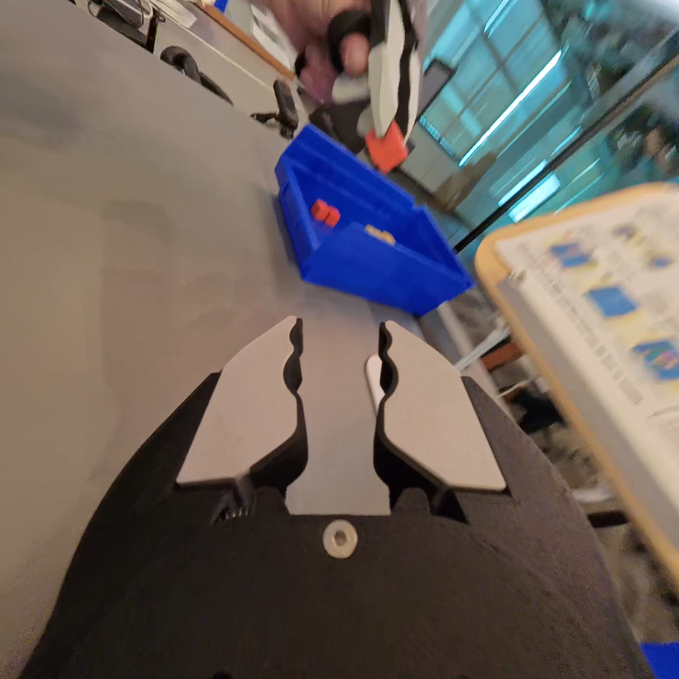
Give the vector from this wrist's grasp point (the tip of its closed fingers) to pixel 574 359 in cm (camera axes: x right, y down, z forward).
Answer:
(16.9, 2.2, 6.1)

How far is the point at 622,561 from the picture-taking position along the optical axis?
2.385 meters

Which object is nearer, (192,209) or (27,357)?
(27,357)

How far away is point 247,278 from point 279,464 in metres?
0.269

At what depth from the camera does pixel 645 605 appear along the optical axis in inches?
86.78

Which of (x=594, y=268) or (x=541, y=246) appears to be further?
(x=541, y=246)

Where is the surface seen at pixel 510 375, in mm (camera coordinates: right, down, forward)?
(1892, 394, 3159)

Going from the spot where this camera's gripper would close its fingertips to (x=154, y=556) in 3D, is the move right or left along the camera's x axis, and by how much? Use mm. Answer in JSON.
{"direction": "left", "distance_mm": 34}

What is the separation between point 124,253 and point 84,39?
36.9 centimetres

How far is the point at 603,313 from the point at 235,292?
0.331 metres

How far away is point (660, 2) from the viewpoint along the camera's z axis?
208.0 centimetres

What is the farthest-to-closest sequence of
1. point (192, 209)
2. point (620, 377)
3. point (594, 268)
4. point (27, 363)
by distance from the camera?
point (192, 209) > point (594, 268) > point (620, 377) > point (27, 363)

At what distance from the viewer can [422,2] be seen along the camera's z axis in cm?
25.7

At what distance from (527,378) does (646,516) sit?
3.975m

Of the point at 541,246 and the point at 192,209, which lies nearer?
the point at 541,246

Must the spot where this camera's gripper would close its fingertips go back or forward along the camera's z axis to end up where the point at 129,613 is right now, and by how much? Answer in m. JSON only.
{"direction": "back", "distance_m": 0.103}

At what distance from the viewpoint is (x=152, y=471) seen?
0.212 feet

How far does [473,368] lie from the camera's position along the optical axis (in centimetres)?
54.5

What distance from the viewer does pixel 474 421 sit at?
78 millimetres

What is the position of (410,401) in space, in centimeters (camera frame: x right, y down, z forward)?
(2.1, 1.8, 8.4)

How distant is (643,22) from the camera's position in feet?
9.389

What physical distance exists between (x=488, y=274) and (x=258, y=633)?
0.304 metres

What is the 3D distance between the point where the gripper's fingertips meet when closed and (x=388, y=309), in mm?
333

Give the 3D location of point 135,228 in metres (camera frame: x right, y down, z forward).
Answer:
(-0.182, -0.098, 0.254)

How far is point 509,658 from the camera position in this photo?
0.127 ft

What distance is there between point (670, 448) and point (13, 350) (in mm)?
411

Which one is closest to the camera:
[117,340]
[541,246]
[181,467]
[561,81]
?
[181,467]
